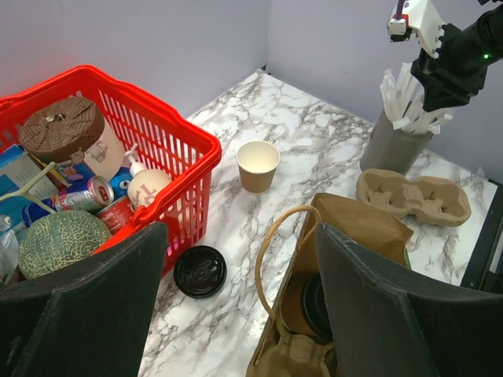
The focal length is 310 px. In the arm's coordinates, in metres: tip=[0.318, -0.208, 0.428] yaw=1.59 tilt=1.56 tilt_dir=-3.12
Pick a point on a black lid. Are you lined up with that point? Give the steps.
Black lid: pixel (200, 271)
Going straight down, the gripper lands at: (241, 374)
Error right in the image: about -0.075 m
Error up in the image: about 0.155 m
Image right, in the arm's axes = (cos(yaw), sin(yaw)) = (cos(1.59), sin(1.59)) = (-0.019, 1.000)
Image up, in the arm's axes = (-sin(yaw), cos(yaw)) = (-1.000, -0.019)
Move = error right * image right + error up * image up = -0.075 * (-0.019, 1.000) + 0.155 * (-1.000, -0.019) = (-0.154, -0.078) m
Goal = tip + move = (0.318, -0.208) + (-0.154, -0.078) = (0.164, -0.286) m
Distance to move = sqrt((-0.154)^2 + (-0.078)^2) = 0.173 m
Lined up (within 0.02 m)? 0.173 >= 0.02, so no
